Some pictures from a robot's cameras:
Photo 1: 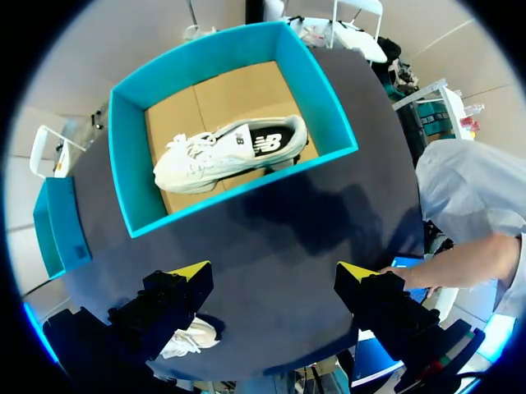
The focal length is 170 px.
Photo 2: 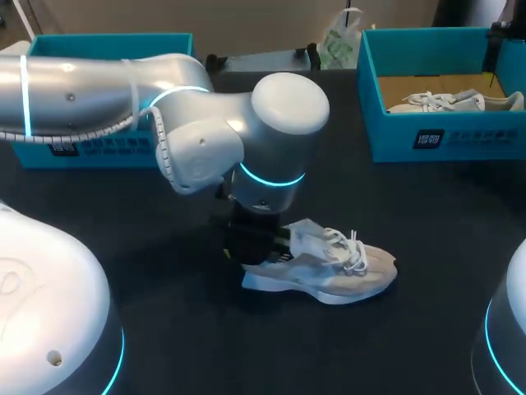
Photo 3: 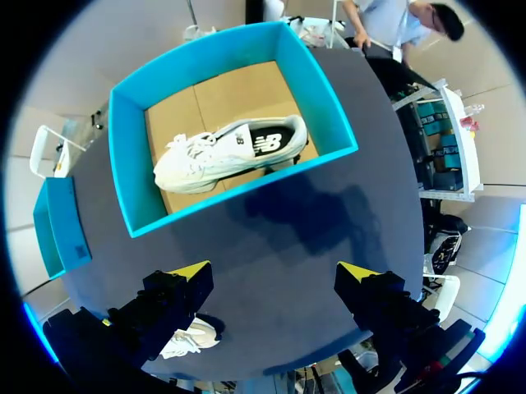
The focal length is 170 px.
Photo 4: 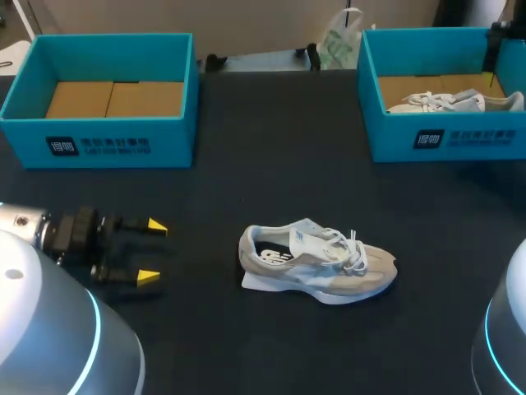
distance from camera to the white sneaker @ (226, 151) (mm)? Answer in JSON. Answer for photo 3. {"estimate_mm": 241}
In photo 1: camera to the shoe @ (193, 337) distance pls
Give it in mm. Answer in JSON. {"estimate_mm": 288}
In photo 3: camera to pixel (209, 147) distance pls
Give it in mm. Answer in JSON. {"estimate_mm": 247}
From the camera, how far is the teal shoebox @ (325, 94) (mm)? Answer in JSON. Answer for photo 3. {"estimate_mm": 229}
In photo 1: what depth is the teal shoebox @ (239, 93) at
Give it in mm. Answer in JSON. {"estimate_mm": 329}
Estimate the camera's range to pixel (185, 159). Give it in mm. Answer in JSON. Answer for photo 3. {"estimate_mm": 248}
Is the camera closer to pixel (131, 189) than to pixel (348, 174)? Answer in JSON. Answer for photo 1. {"estimate": true}
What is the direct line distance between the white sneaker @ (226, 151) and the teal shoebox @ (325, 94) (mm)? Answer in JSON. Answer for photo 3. {"estimate_mm": 181}
